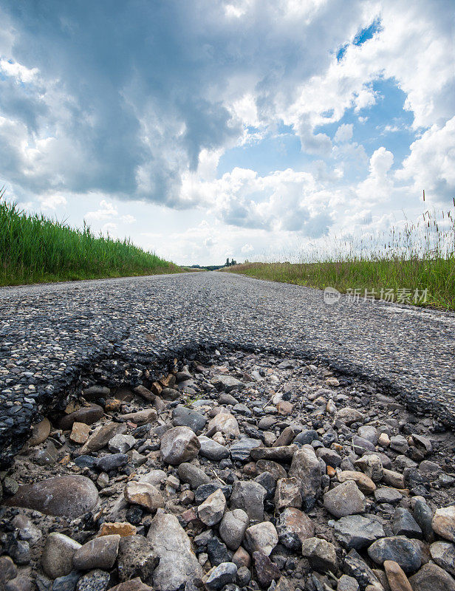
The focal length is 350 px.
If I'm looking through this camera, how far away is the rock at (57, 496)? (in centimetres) 31.4
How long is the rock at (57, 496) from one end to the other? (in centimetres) 8.5
